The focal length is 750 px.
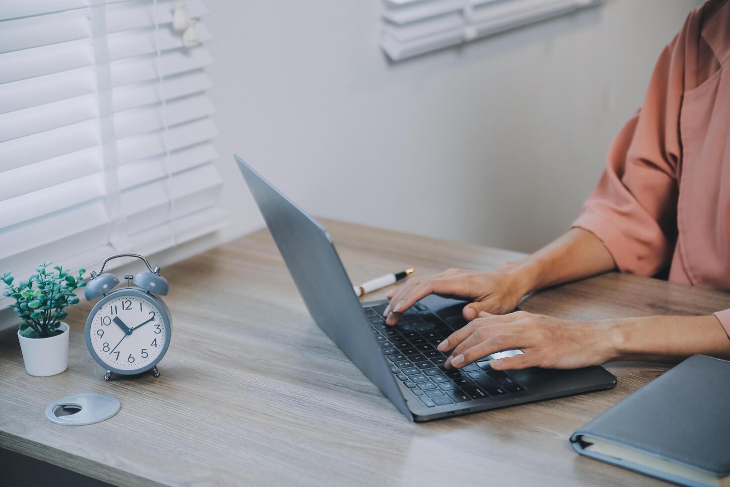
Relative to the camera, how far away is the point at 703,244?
132 cm

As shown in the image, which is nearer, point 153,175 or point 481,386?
point 481,386

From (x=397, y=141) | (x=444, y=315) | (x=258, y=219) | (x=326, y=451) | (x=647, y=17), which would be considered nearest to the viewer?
(x=326, y=451)

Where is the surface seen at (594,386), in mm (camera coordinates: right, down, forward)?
(275, 171, 902)

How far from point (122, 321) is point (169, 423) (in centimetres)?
15

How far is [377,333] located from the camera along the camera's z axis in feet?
3.42

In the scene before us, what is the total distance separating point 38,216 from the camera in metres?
1.11

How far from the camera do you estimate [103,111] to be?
114 cm

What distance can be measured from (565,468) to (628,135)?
2.82 ft

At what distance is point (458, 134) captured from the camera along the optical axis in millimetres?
2064

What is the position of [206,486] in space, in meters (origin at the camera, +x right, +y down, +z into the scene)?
(-0.15, 0.23, 0.72)

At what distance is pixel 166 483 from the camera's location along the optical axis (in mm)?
726

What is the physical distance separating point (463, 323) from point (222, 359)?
1.11ft

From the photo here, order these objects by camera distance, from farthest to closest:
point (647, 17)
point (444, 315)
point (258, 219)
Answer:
point (647, 17)
point (258, 219)
point (444, 315)

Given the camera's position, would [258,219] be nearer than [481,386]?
No

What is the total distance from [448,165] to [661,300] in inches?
37.1

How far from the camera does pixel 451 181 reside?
2.09 metres

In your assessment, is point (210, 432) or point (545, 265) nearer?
point (210, 432)

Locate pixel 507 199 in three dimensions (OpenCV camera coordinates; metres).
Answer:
(0.44, -0.14, 2.35)

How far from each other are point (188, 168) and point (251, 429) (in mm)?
626

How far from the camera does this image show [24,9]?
3.33ft

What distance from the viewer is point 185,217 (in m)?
1.34

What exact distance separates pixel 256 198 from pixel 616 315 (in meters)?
0.56
